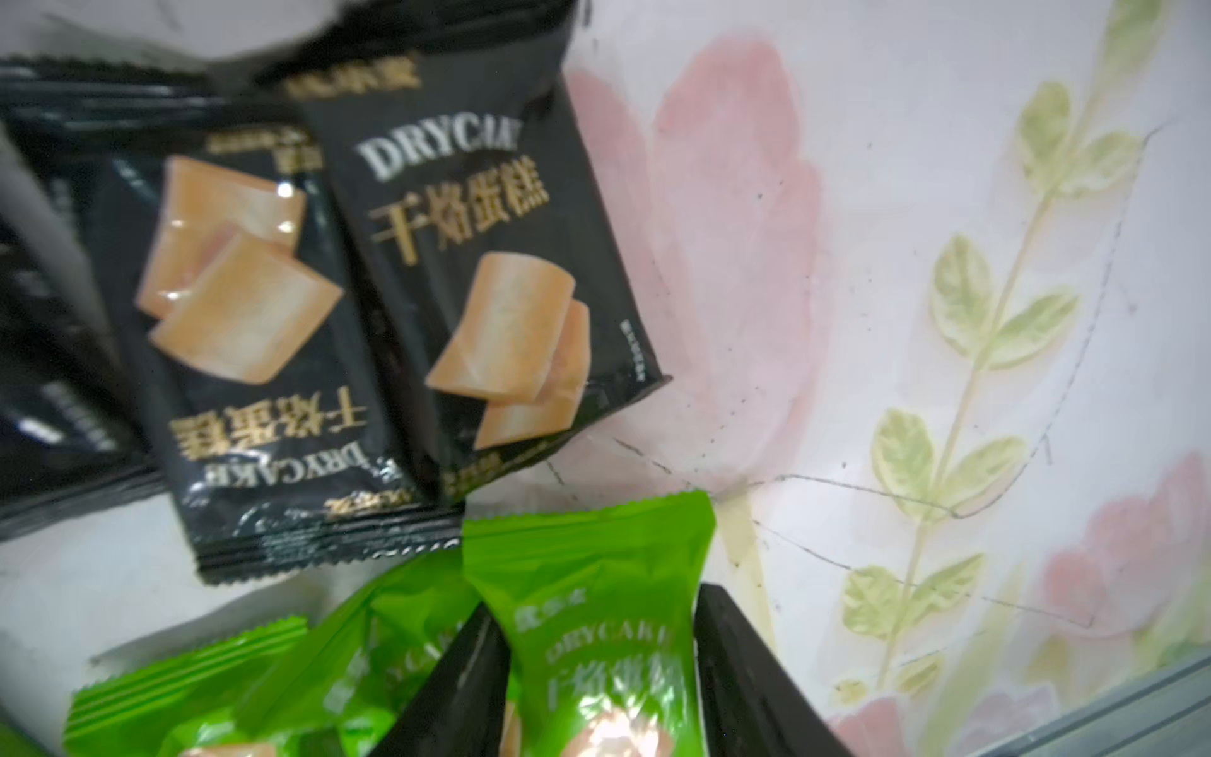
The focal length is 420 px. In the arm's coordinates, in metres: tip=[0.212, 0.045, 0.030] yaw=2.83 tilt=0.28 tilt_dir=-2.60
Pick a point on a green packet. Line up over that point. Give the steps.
Green packet: at (624, 689)
Going straight down, the gripper lands at: (601, 614)
Offset right in the picture: about 0.002 m
Offset up in the picture: about -0.004 m
Picture right, in the arm's axes = (cos(yaw), sin(yaw)) = (cos(2.83), sin(2.83)) = (-0.952, 0.307)
Picture up, in the arm's axes = (-sin(yaw), cos(yaw)) = (-0.307, -0.952)
Move = offset right * picture right + offset up * picture up = 0.002 * (-0.952, 0.307) + (-0.004) * (-0.307, -0.952) = (-0.001, 0.004) m
Target = tip + move = (0.212, 0.045) + (-0.001, 0.004) = (0.211, 0.049) m
Distance to move = sqrt((-0.001)^2 + 0.004^2) = 0.004 m
Lined up already (within 0.02 m)? 0.004 < 0.02, so yes
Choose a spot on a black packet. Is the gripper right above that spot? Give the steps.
Black packet: at (267, 419)
Going straight down, the gripper lands at: (601, 614)
Offset right in the picture: about -0.059 m
Offset up in the picture: about 0.046 m
Picture right, in the arm's axes = (cos(yaw), sin(yaw)) = (cos(2.83), sin(2.83)) = (-0.952, 0.307)
Picture up, in the arm's axes = (-sin(yaw), cos(yaw)) = (-0.307, -0.952)
Move = offset right * picture right + offset up * picture up = -0.059 * (-0.952, 0.307) + 0.046 * (-0.307, -0.952) = (0.042, -0.062) m
Target = tip + move = (0.212, 0.045) + (0.042, -0.062) = (0.254, -0.017) m
Distance to move = sqrt(0.042^2 + (-0.062)^2) = 0.075 m
Lined up (within 0.02 m)? 0.075 >= 0.02, so no
